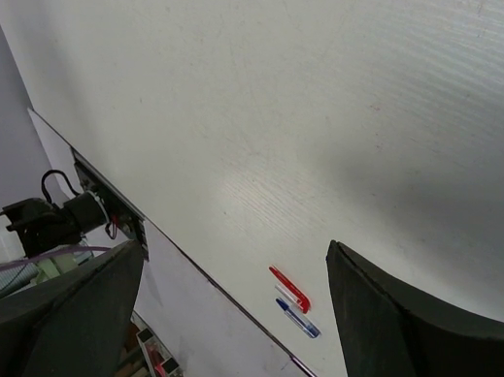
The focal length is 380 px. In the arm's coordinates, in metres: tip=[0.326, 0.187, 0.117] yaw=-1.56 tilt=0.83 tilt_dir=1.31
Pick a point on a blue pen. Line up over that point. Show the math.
Blue pen: at (307, 327)
Where the gripper would land: (380, 153)
Offset right in the picture ≈ -0.028 m
Offset up in the picture ≈ -0.201 m
Picture right, in the arm's axes = (cos(yaw), sin(yaw)) = (cos(-1.56), sin(-1.56)) = (0.011, -1.000)
Picture up, in the arm's axes = (-sin(yaw), cos(yaw)) = (1.000, 0.011)
Move = offset right × picture right + offset up × picture up = -0.028 × (0.011, -1.000) + (-0.201) × (1.000, 0.011) = (-0.201, 0.026) m
Target = tip + move = (0.326, 0.187) + (-0.201, 0.026) = (0.125, 0.213) m
Distance to move = √((-0.201)² + 0.026²) = 0.203 m
Lined up before moving (within 0.02 m)? 0.203 ≥ 0.02, so no
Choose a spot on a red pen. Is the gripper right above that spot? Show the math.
Red pen: at (303, 302)
Where the gripper would land: (380, 153)
Offset right in the picture ≈ -0.036 m
Offset up in the picture ≈ -0.170 m
Picture right, in the arm's axes = (cos(yaw), sin(yaw)) = (cos(-1.56), sin(-1.56)) = (0.011, -1.000)
Picture up, in the arm's axes = (-sin(yaw), cos(yaw)) = (1.000, 0.011)
Move = offset right × picture right + offset up × picture up = -0.036 × (0.011, -1.000) + (-0.170) × (1.000, 0.011) = (-0.170, 0.034) m
Target = tip + move = (0.326, 0.187) + (-0.170, 0.034) = (0.156, 0.221) m
Distance to move = √((-0.170)² + 0.034²) = 0.173 m
Lined up (within 0.02 m)? 0.173 ≥ 0.02, so no
